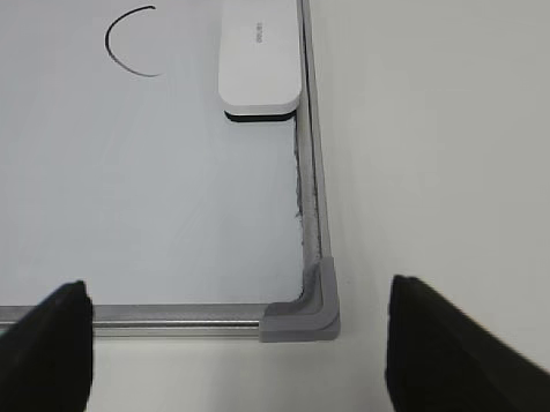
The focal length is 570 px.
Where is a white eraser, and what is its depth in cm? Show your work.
Location: (259, 81)
Edge pixels: (220, 55), (299, 55)
Span in the image = 299 - 220 = 79 px
Real span: about 6.3 cm
Depth = focal length * real span / span in the image = 570 * 6.3 / 79 = 45.5 cm
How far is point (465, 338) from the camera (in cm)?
9.3
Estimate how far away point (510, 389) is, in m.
0.08
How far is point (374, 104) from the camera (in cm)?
43.5
